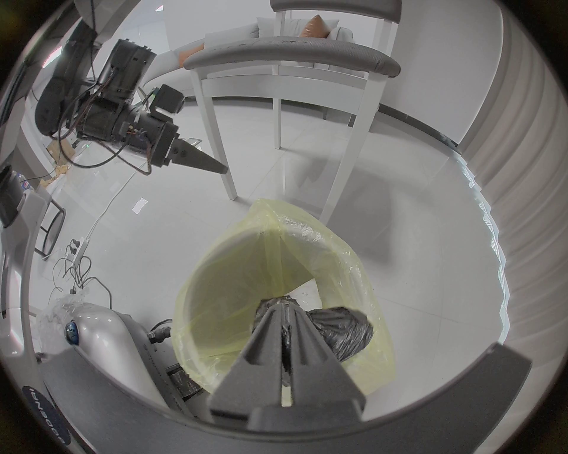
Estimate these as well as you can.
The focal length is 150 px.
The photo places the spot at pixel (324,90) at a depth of 0.17 metres.
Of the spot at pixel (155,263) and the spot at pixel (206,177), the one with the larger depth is the spot at pixel (206,177).
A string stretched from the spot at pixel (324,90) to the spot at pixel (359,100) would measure 0.05 metres.
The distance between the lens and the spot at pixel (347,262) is 0.18 metres.
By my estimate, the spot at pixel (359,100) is 0.16 metres from the camera.
